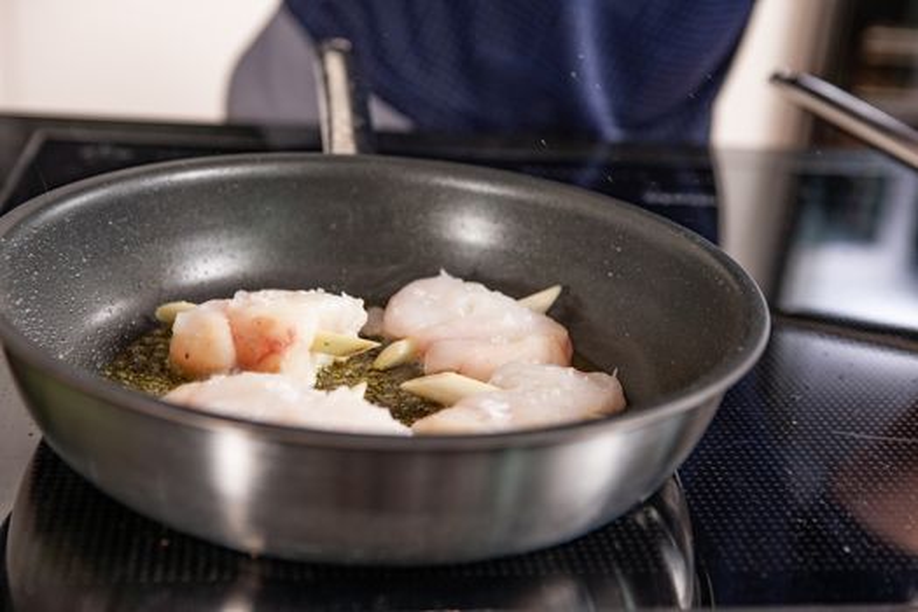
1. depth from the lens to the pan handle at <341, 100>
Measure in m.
0.947 m
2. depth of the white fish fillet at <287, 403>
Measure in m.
0.682 m
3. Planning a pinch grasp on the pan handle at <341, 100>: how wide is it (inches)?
0.9 in
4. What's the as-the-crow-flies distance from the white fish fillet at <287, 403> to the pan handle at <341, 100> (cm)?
29.6 cm
